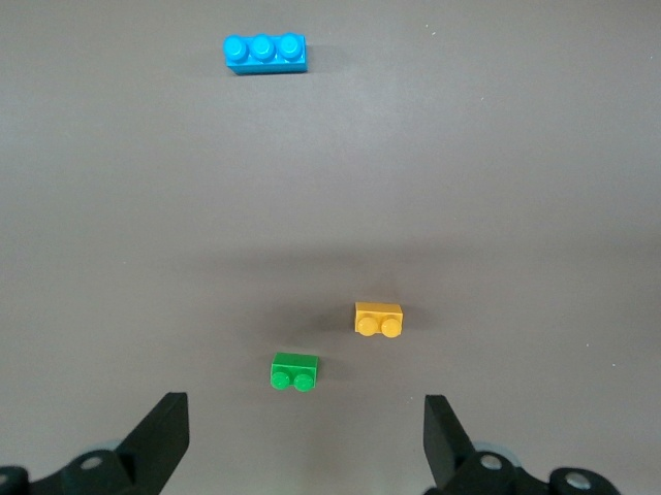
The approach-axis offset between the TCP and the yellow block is 36.1 centimetres.
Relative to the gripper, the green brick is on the left.
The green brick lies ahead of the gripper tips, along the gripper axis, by 37.5 centimetres.
